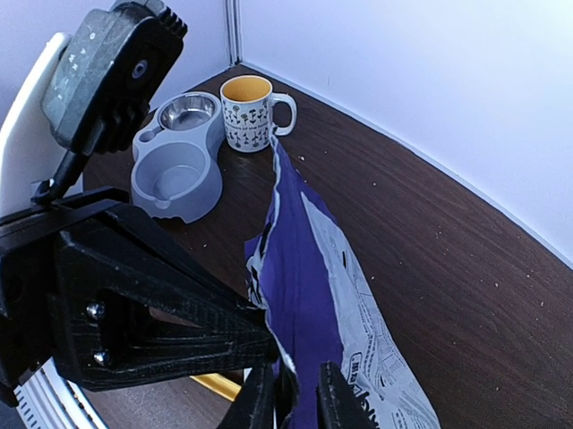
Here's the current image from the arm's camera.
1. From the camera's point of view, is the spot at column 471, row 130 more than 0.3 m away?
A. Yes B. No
A.
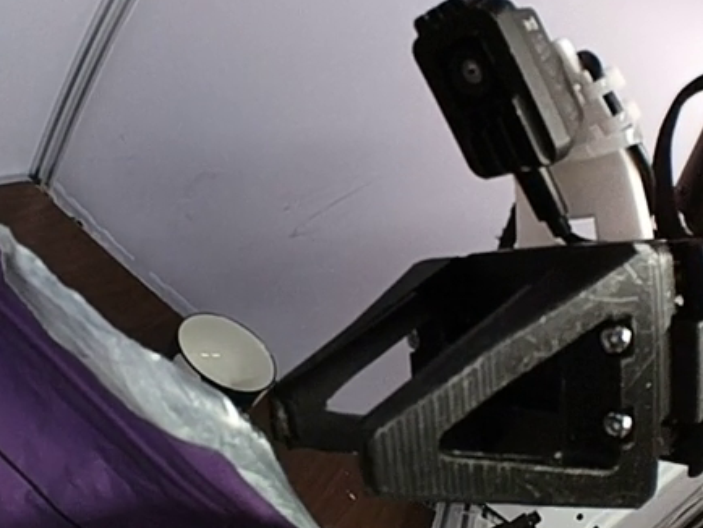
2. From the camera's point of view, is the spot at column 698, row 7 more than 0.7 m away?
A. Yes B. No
B.
